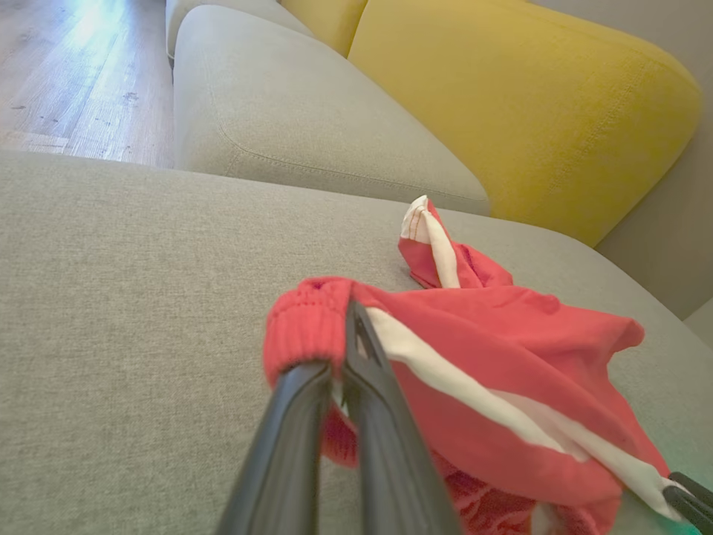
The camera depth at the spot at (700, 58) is 76.1 cm.
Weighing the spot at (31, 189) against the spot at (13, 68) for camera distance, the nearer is the spot at (31, 189).
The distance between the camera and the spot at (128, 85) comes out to 131.8 cm.
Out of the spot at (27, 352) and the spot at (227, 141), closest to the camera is the spot at (27, 352).
